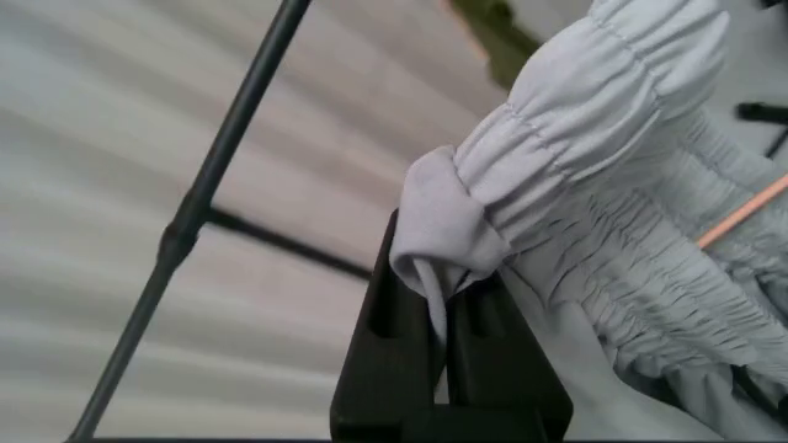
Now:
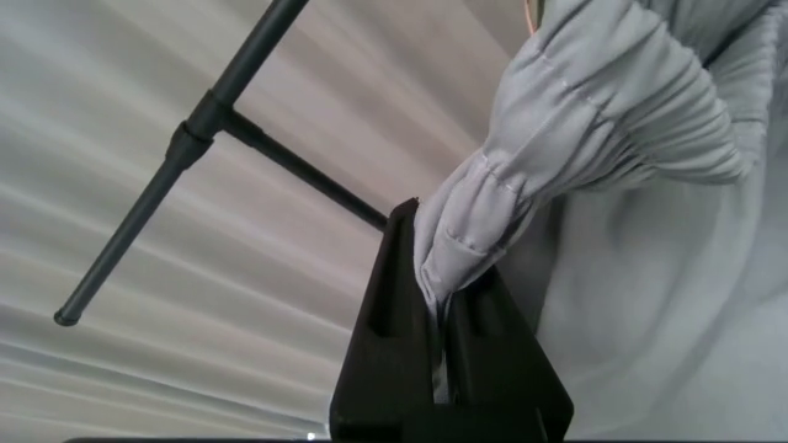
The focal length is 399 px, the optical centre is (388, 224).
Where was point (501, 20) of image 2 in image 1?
[434, 69]
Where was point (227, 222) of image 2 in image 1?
[223, 308]
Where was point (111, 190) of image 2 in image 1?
[106, 304]
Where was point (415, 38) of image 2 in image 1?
[362, 102]
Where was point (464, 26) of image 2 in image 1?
[403, 82]
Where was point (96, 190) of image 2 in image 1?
[91, 308]
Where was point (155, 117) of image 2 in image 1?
[138, 226]
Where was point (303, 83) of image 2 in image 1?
[269, 163]
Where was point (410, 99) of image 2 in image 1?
[370, 155]
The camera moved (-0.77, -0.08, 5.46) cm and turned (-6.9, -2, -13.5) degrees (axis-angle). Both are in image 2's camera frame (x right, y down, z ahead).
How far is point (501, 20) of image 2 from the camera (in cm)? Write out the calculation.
In image 1: (434, 69)
Lens distortion: small
With the camera's turn undone = (434, 69) rotated by (6.9, 2, 13.5) degrees = (494, 28)
Parallax in y = 28 - 20 = 8 px, too small to triangulate
Depth by eye ≈ 101.9 cm
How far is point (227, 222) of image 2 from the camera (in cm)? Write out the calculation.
In image 1: (223, 308)
Lens distortion: small
With the camera's turn undone = (223, 308) rotated by (6.9, 2, 13.5) degrees = (232, 221)
Parallax in x = 232 - 227 = 5 px, too small to triangulate
Depth by eye ≈ 113.7 cm
